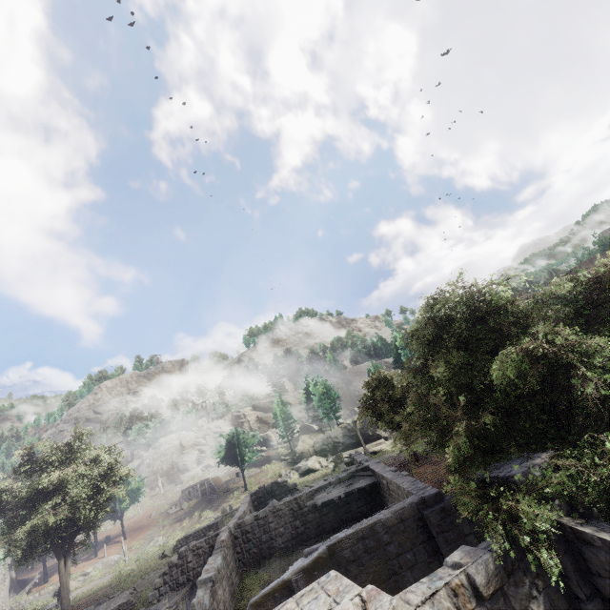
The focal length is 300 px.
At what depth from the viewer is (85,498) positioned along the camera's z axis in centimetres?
2125

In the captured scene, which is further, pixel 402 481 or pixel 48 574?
pixel 48 574

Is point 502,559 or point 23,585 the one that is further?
point 23,585

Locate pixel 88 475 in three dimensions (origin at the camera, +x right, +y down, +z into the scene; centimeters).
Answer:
(-1563, 1226, 2198)

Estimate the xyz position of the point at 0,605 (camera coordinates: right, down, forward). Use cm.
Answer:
(-3140, 3101, 3145)

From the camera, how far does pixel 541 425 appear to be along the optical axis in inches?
297

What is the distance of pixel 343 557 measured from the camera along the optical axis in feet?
33.4

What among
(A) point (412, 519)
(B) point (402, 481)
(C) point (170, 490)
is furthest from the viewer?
(C) point (170, 490)

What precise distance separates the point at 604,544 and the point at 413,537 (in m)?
6.79

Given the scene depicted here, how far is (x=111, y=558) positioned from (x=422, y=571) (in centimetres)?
4811

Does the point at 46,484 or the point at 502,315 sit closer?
the point at 502,315

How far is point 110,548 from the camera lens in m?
44.5

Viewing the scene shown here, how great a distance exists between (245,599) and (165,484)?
2884 inches

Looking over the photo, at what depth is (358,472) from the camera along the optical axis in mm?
19828

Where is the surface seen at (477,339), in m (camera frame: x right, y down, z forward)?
(4.93, 0.99, 8.69)

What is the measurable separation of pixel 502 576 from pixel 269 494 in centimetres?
2650

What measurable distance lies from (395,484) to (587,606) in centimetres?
962

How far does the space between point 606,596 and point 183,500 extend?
5832 cm

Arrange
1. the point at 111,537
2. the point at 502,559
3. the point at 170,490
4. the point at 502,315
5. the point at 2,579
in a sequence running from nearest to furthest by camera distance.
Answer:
the point at 502,559, the point at 502,315, the point at 2,579, the point at 111,537, the point at 170,490

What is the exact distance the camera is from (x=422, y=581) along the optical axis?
5.52m

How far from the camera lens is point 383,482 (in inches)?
641

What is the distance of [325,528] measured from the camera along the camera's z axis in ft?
61.0

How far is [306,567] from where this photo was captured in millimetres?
9766
